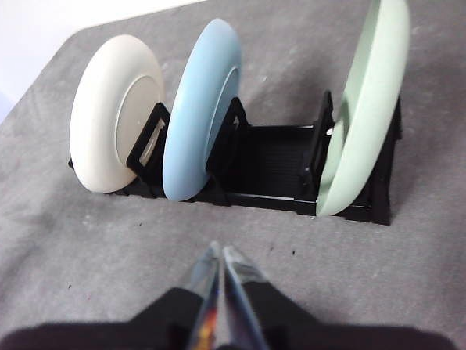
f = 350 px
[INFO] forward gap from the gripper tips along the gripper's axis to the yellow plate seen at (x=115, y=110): 0.270 m.
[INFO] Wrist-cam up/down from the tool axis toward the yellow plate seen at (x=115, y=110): Up.
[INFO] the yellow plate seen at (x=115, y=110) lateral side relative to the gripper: Left.
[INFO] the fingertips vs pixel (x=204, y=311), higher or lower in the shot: Higher.
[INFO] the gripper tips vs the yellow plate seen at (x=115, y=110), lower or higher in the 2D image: Lower.
